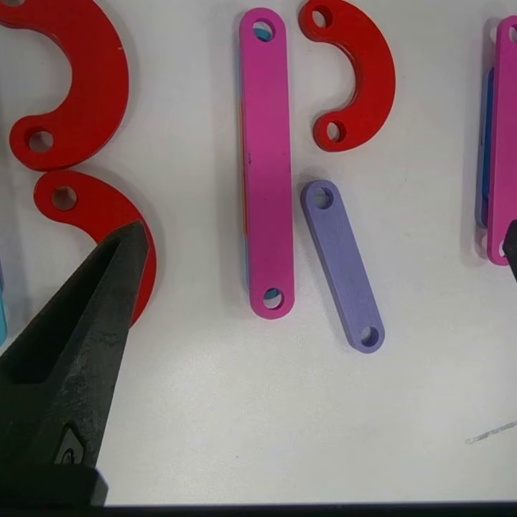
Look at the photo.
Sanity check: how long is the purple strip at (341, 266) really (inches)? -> About 3.5 inches.
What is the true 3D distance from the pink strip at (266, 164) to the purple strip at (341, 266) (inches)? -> About 2.3 inches.
